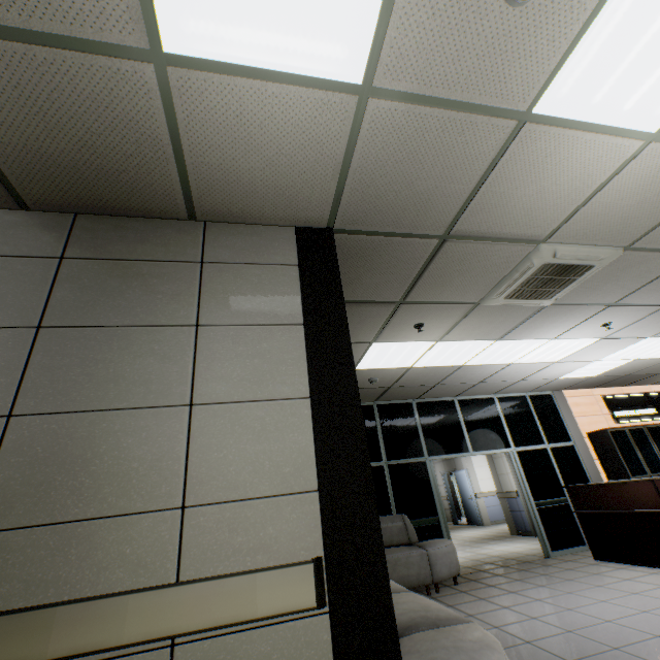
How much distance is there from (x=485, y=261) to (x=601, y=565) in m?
5.91

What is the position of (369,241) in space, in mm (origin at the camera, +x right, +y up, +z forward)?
(332, 736, 2756)

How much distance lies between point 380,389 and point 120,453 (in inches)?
211

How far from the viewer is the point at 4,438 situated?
1536 mm

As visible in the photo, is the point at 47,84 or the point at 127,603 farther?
the point at 47,84

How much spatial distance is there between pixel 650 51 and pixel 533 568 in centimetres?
724

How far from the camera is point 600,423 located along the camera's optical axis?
8.22 m

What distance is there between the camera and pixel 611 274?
3676mm

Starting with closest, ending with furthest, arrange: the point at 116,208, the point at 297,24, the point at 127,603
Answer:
the point at 127,603, the point at 297,24, the point at 116,208

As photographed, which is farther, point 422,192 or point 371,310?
point 371,310

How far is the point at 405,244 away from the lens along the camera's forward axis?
9.33 ft

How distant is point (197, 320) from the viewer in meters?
2.01

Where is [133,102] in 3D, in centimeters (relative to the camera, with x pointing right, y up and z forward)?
(-99, 114, 166)

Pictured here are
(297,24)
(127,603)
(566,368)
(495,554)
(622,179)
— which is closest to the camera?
(127,603)

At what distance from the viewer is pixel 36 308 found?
1.85 m

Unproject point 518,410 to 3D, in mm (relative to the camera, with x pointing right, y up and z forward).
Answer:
(4538, -1952, 7957)

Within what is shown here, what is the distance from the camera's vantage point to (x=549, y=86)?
1.83 metres

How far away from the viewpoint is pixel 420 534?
20.5 feet

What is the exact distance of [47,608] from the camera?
1.27m

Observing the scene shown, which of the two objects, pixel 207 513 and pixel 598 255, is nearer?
pixel 207 513

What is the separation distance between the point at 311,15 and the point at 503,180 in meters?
1.64

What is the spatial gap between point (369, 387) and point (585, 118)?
4.99 meters

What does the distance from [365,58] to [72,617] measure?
2.71 m
